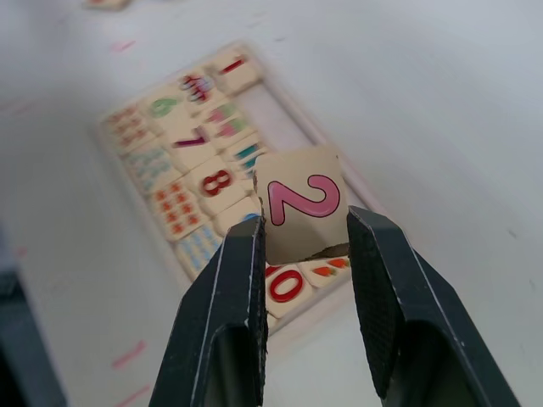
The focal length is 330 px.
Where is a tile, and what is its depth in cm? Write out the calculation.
Location: (300, 186)
Endpoints: (295, 150), (310, 258)
Span in pixels = √((310 - 295)² + (258 - 150)²) = 109 px
True span ≈ 3.3 cm
Distance = focal length · true span / span in pixels = 330 · 3.3 / 109 = 10.0 cm
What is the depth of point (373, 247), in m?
0.07
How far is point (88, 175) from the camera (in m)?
0.22
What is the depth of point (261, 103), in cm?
23.4
